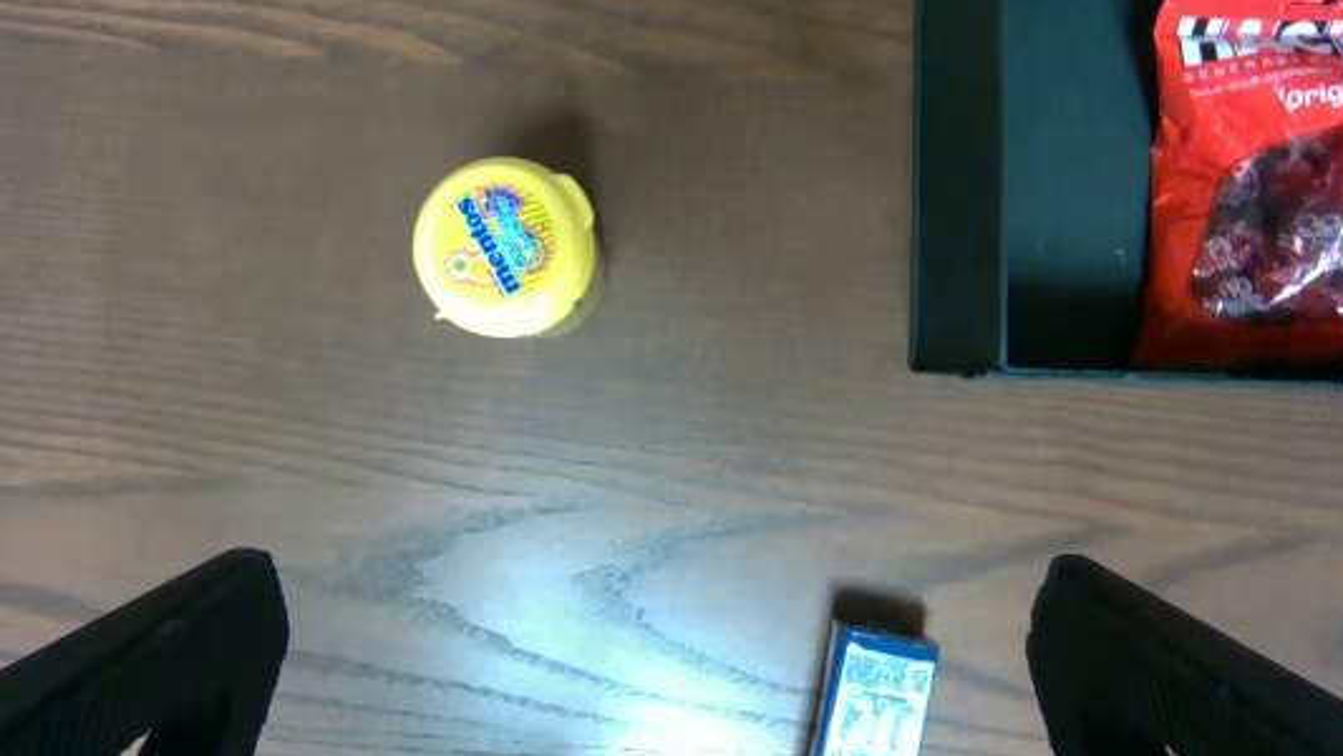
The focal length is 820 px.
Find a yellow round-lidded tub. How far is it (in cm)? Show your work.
Location: (507, 248)
Opposite edges: (414, 246), (598, 246)
Apparent size = 598 - 414 = 184 px
Real size ≈ 5.7 cm
Depth = focal length * real size / apparent size = 820 * 5.7 / 184 = 25.4 cm
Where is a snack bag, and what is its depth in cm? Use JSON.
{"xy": [1296, 41], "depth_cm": 30.2}
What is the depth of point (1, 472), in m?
0.34
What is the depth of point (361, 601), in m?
0.34
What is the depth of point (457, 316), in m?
0.26
